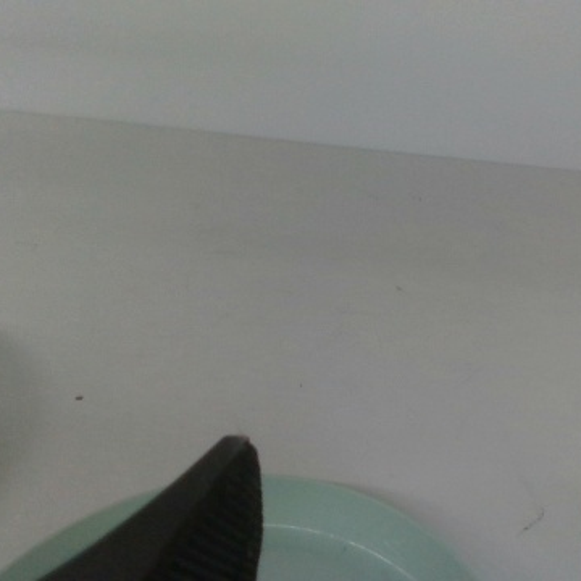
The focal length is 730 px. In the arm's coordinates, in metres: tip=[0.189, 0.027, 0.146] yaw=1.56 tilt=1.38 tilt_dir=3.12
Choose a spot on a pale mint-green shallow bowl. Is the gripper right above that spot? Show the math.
Pale mint-green shallow bowl: pixel (341, 538)
Going straight down, the gripper lands: below the picture
Gap right in the picture: about -0.018 m
Gap up in the picture: about 0.104 m
Picture right, in the arm's axes = (cos(yaw), sin(yaw)) = (cos(1.56), sin(1.56)) = (0.011, 1.000)
Picture up, in the arm's axes = (-sin(yaw), cos(yaw)) = (-1.000, 0.011)
Move = gap right * picture right + gap up * picture up = -0.018 * (0.011, 1.000) + 0.104 * (-1.000, 0.011) = (-0.104, -0.017) m
Target = tip + move = (0.189, 0.027) + (-0.104, -0.017) = (0.085, 0.010) m
Length of the move = sqrt((-0.104)^2 + (-0.017)^2) = 0.105 m
Lined up (within 0.02 m)? 0.105 >= 0.02, so no
